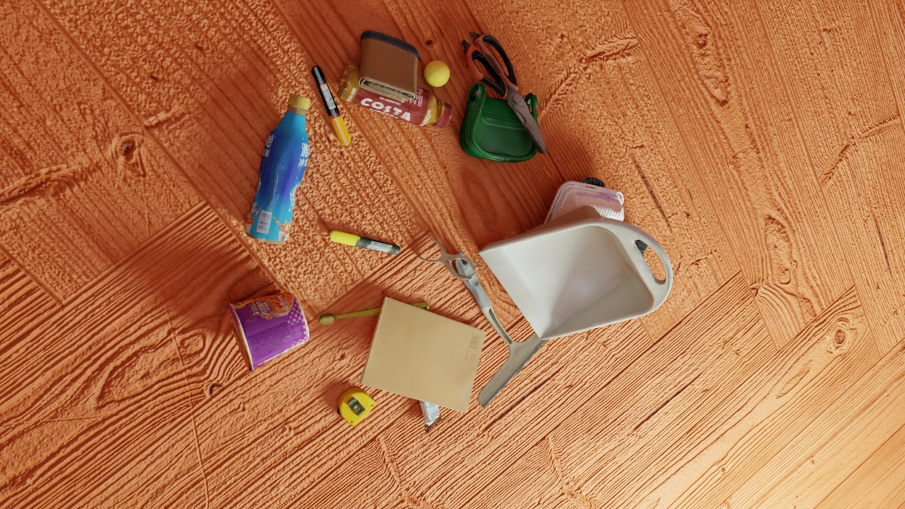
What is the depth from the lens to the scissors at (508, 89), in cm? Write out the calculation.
Edges: (492, 36), (492, 160)
True size parallel to the image plane ≈ 19.6 cm
Apparent size = 160 - 36 = 124 px
Focal length ≈ 650 px
Distance from the camera = focal length × true size / apparent size = 650 × 19.6 / 124 = 102.7 cm
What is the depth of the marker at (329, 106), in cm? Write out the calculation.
Edges: (315, 65), (347, 145)
True size parallel to the image plane ≈ 13.0 cm
Apparent size = √((347 - 315)² + (145 - 65)²) = 86 px
Distance from the camera = focal length × true size / apparent size = 650 × 13.0 / 86 = 98.3 cm
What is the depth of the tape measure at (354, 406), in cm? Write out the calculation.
Edges: (342, 417), (366, 392)
True size parallel to the image plane ≈ 6.0 cm
Apparent size = √((366 - 342)² + (417 - 392)²) = 35 px
Distance from the camera = focal length × true size / apparent size = 650 × 6.0 / 35 = 111.4 cm
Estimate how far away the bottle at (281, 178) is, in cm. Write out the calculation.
Edges: (300, 95), (263, 241)
True size parallel to the image plane ≈ 22.3 cm
Apparent size = √((300 - 263)² + (241 - 95)²) = 151 px
Distance from the camera = focal length × true size / apparent size = 650 × 22.3 / 151 = 96.0 cm
